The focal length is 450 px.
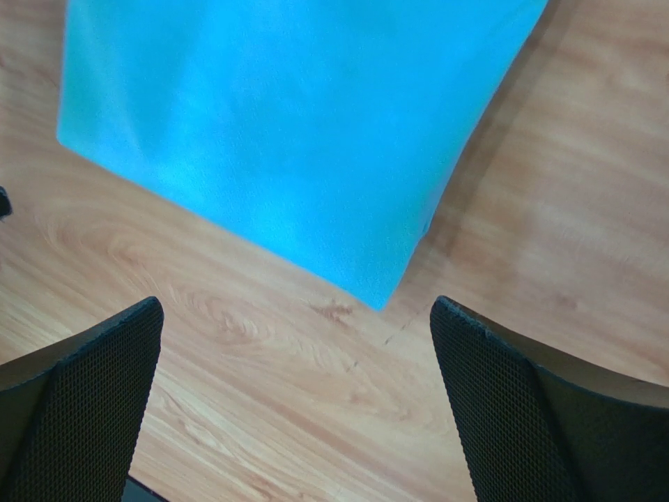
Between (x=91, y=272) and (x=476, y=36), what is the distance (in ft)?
0.86

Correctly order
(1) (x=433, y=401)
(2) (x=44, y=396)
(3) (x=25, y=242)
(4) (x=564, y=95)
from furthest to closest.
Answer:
(3) (x=25, y=242) > (1) (x=433, y=401) > (4) (x=564, y=95) > (2) (x=44, y=396)

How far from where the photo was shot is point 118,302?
0.943ft

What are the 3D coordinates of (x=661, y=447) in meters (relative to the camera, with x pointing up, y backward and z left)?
(-0.024, -0.057, -0.040)

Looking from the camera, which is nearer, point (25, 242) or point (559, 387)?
point (559, 387)

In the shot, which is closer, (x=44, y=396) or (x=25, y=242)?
(x=44, y=396)

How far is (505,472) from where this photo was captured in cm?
9.8

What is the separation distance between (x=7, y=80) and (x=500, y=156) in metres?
0.29

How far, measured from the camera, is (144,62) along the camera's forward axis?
212mm

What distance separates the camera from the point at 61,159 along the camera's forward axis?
270mm

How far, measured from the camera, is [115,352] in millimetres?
106

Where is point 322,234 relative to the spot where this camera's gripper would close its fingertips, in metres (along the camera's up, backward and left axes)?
(0.024, -0.057, -0.006)

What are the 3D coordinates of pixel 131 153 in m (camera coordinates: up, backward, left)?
(0.051, -0.227, 0.106)

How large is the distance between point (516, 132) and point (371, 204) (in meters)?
0.07

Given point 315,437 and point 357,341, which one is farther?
point 315,437

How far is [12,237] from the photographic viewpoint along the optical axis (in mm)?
300

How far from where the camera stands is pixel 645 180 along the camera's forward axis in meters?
0.19

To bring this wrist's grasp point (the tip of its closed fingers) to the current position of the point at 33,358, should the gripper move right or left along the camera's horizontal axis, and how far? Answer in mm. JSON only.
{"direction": "left", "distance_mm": 51}

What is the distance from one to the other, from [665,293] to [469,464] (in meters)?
0.14

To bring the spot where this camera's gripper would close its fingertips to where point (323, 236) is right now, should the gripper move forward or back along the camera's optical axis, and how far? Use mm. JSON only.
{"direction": "forward", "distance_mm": 57}

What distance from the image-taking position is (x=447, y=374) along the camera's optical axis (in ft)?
0.45

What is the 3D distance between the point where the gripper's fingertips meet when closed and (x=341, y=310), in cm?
9.8

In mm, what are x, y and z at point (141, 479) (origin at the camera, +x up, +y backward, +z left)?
(-172, -326, 146)

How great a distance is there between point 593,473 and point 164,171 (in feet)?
0.69

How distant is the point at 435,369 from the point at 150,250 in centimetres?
18.0

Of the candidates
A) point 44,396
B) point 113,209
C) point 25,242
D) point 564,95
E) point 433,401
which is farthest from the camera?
point 25,242

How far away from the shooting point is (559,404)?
0.257 ft
